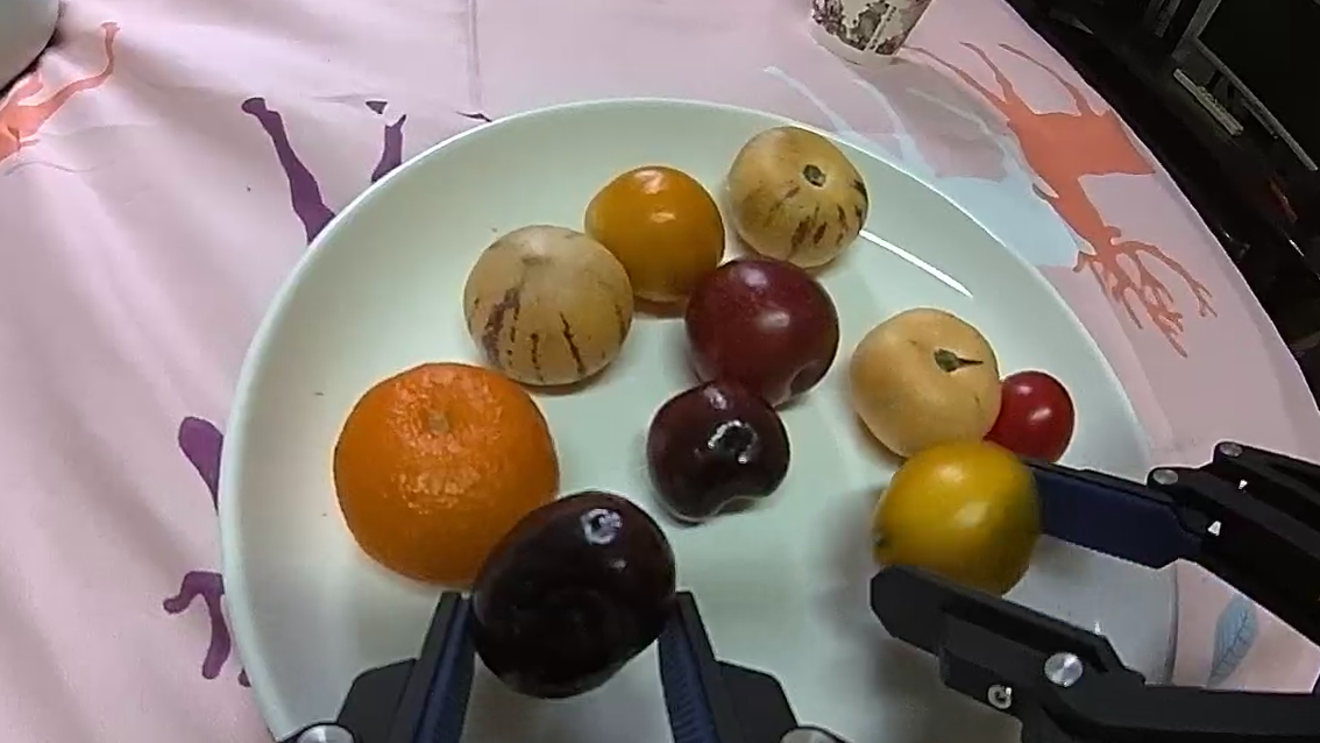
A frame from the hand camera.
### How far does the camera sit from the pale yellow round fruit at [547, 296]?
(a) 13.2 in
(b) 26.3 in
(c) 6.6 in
(c)

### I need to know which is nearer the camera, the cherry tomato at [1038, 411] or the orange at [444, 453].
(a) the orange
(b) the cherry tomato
(a)

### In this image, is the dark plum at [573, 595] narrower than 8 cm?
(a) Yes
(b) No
(a)

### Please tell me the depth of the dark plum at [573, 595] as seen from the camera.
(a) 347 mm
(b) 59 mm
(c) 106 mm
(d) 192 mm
(c)

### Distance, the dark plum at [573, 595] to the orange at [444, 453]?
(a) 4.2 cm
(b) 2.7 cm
(a)

